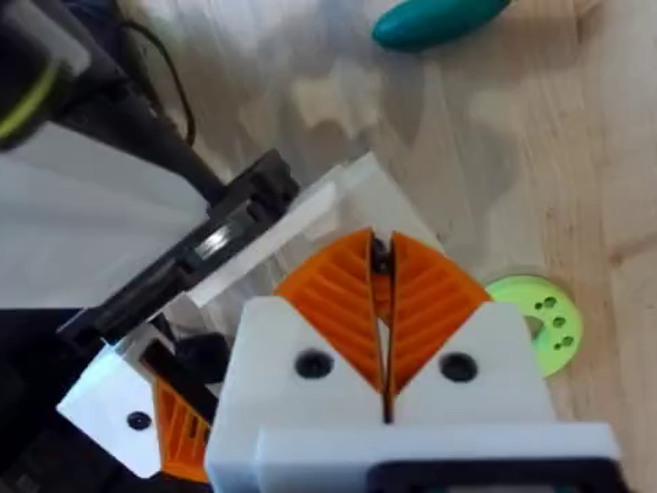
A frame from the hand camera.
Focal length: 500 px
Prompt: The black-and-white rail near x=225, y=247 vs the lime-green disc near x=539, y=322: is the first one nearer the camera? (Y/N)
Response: Y

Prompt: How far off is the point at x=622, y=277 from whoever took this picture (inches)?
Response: about 15.0 inches

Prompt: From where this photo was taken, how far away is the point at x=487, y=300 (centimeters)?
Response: about 16.0 centimeters

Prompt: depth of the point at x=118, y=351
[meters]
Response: about 0.222 meters

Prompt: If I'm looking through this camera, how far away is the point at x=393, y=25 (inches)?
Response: about 12.4 inches

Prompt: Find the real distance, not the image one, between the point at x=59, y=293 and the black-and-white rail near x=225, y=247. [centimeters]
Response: about 5.4 centimeters

